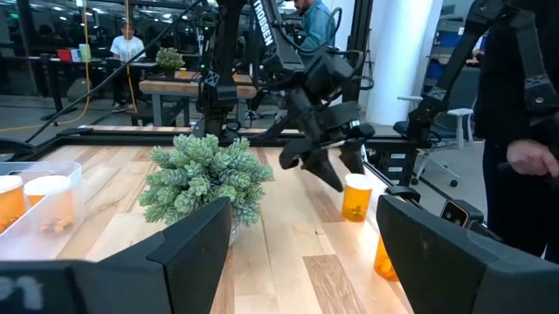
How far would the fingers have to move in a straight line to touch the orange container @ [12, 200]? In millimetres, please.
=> It measures 428 mm.
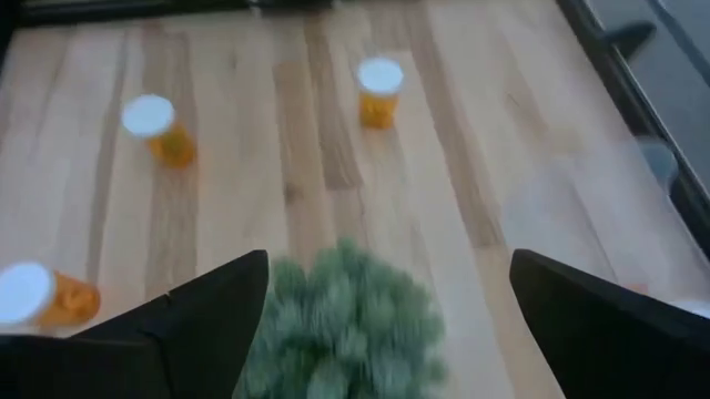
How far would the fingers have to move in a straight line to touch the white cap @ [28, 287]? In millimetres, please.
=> It measures 299 mm.
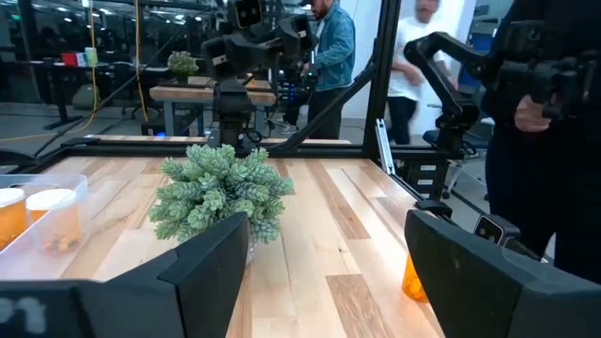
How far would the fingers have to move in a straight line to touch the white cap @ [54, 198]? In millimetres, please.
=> It measures 384 mm.
